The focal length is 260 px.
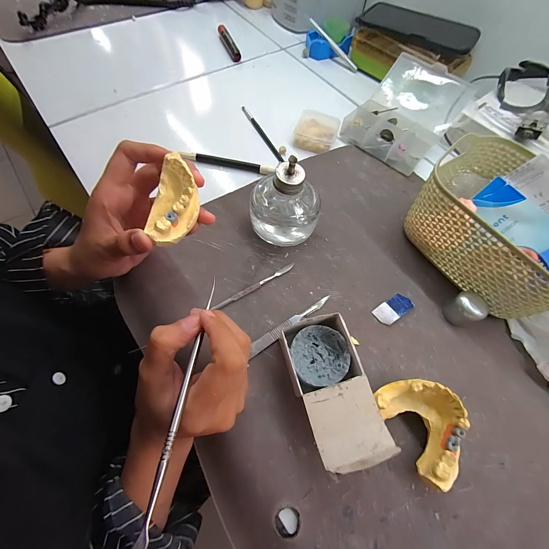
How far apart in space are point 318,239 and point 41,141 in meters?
0.541

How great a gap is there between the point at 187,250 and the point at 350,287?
0.587 feet

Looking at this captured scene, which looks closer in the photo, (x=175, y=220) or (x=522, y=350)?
(x=175, y=220)

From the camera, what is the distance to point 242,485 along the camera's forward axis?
203 mm

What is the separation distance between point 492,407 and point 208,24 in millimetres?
755

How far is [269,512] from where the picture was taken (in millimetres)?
193

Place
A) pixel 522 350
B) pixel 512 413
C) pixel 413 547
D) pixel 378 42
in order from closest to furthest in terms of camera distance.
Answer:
pixel 413 547 < pixel 512 413 < pixel 522 350 < pixel 378 42

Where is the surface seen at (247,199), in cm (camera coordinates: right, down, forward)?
(-3.2, -8.8, 31.7)

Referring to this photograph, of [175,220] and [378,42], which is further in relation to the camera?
[378,42]

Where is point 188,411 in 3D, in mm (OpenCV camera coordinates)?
(-48, 78, 147)

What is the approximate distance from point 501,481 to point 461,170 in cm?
30.0

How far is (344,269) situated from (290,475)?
7.63 inches

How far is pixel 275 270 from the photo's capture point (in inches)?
10.99

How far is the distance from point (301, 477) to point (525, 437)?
0.640 ft

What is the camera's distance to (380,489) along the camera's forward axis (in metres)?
0.201

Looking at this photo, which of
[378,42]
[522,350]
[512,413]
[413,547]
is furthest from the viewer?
[378,42]

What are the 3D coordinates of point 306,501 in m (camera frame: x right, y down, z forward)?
(0.024, 0.172, 0.194)

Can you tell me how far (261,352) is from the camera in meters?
0.242

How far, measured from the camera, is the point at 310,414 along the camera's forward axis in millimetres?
194

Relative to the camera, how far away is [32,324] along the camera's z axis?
0.831 feet

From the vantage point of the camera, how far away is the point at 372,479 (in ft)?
0.668

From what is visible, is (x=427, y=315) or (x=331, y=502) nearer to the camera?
(x=331, y=502)

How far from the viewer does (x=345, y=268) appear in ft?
0.939
